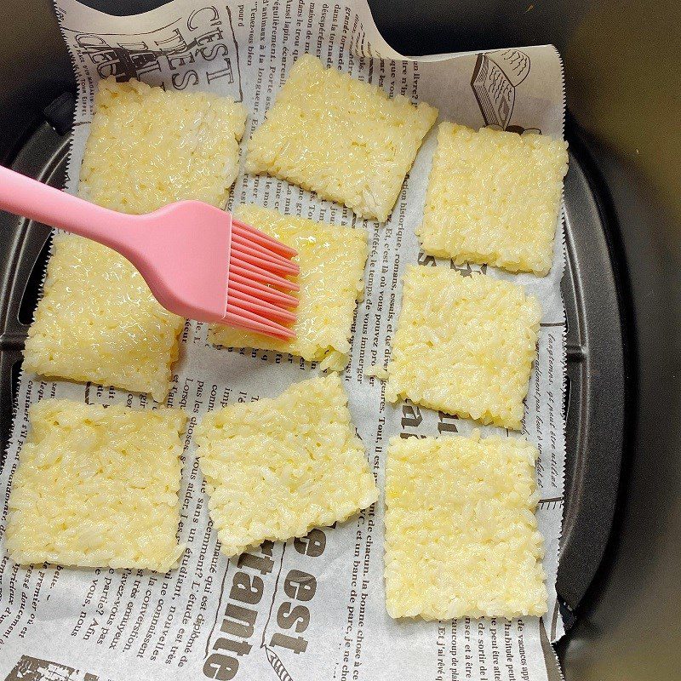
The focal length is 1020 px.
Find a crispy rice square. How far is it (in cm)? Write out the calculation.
Pixel: (340, 138)
Endpoints: (266, 119), (414, 157)
Size in the image = √((414 − 266)² + (157 − 119)²) = 153 px
True size ≈ 5.0 cm
Depth = focal length × true size ÷ size in the image = 1020 × 5.0 ÷ 153 = 33.3 cm
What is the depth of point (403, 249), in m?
0.337
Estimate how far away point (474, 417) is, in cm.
32.0
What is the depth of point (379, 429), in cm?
32.6
